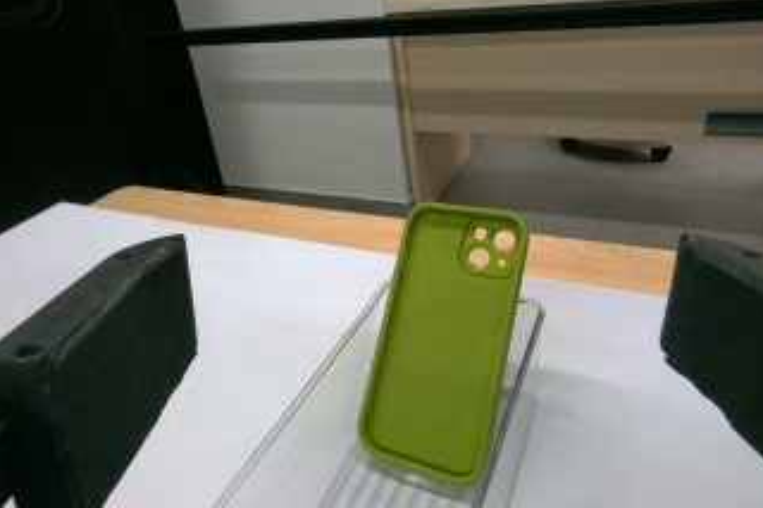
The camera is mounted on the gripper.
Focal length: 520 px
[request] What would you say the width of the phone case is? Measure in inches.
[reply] Approx. 2.9 inches
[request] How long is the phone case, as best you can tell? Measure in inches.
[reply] Approx. 5.9 inches
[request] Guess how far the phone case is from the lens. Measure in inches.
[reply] Approx. 11.6 inches
